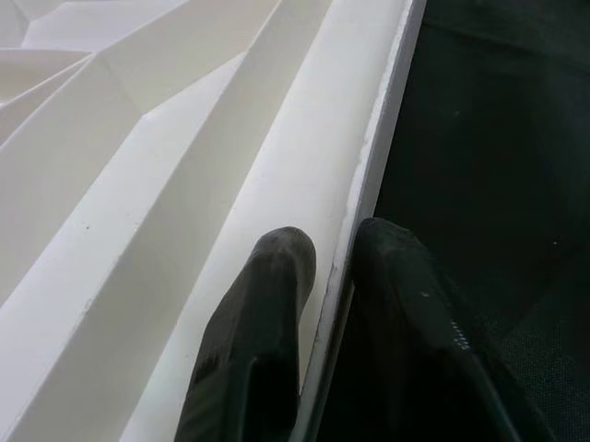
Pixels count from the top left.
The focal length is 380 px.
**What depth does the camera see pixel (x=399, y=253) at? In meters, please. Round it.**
0.07

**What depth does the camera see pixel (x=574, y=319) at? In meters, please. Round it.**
0.11

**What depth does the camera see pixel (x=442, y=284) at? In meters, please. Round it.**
0.06

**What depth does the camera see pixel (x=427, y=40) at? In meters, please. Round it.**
0.20

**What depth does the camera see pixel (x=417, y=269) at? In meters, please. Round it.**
0.07

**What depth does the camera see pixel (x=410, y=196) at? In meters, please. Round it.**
0.14

